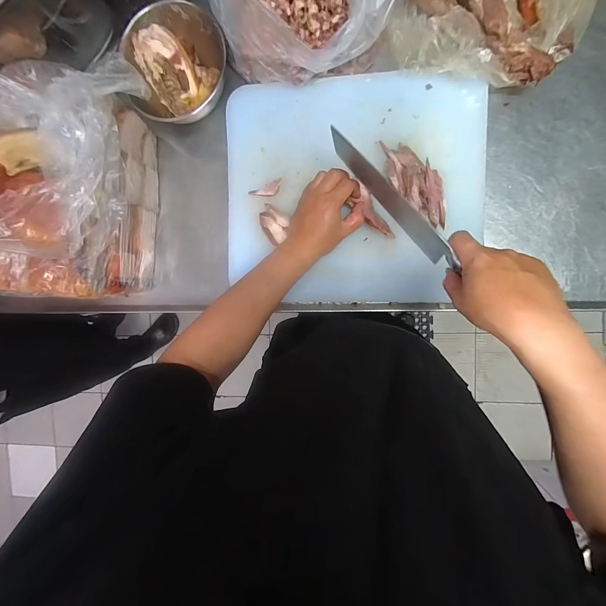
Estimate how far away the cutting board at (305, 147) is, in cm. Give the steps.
Edge pixels: (227, 190), (485, 190)
True size ≈ 40.8 cm
Size in the image = 485 - 227 = 258 px
Focal length ≈ 290 px
Distance = focal length · true size / size in the image = 290 · 40.8 / 258 = 45.9 cm
